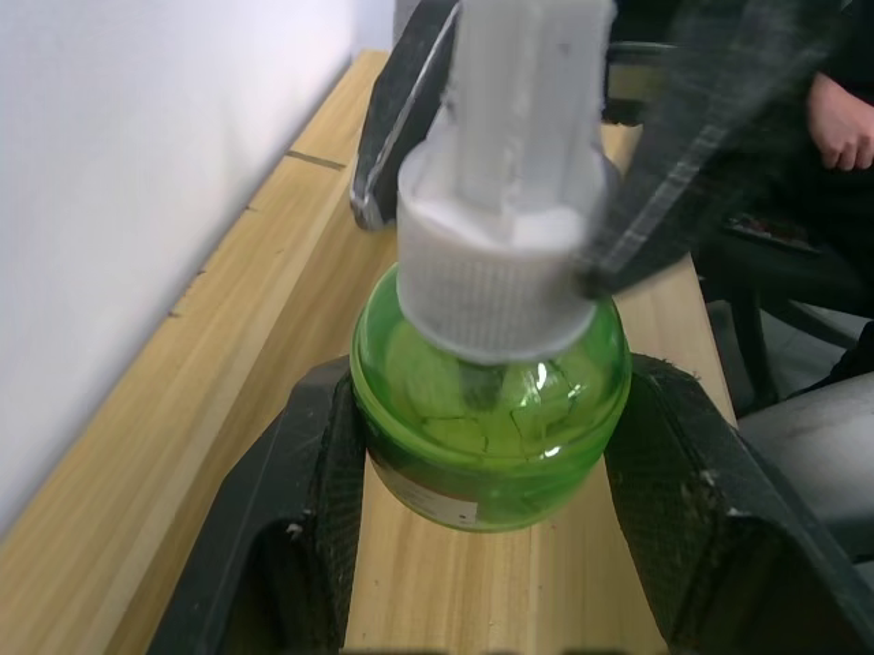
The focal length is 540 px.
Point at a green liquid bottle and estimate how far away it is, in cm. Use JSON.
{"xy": [484, 449], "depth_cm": 6.6}
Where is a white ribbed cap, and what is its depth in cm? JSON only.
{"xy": [501, 191], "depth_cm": 5.3}
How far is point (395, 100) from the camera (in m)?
0.081
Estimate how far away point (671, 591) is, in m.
0.065
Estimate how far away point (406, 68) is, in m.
0.083
